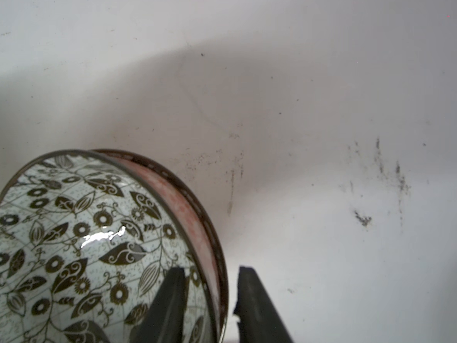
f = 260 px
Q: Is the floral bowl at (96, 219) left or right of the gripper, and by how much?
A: Left by 0.062 meters
